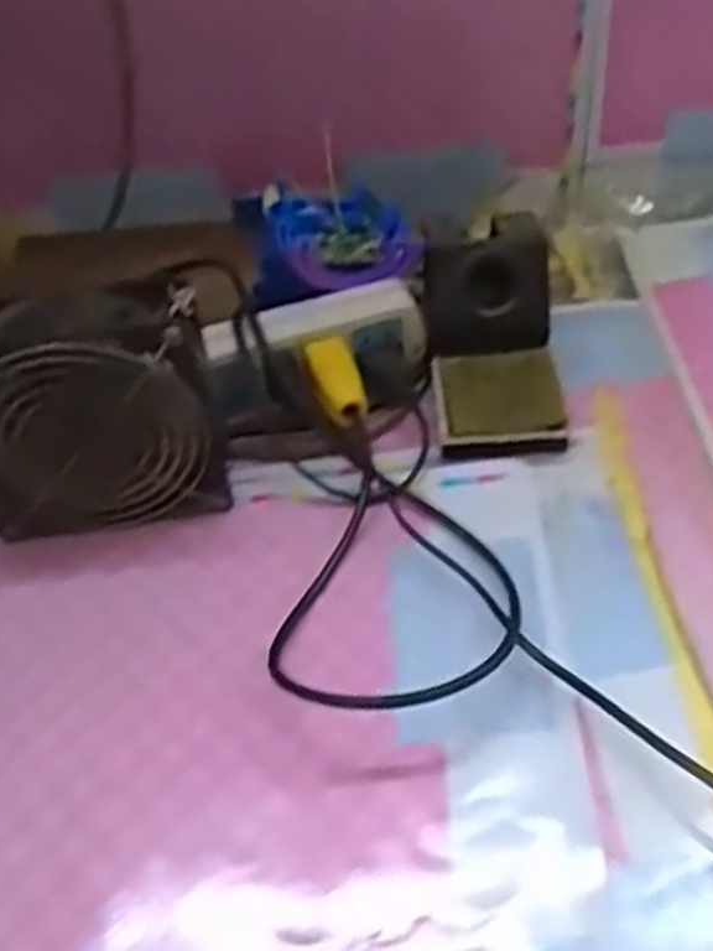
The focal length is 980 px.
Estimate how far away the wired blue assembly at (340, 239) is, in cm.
57.6
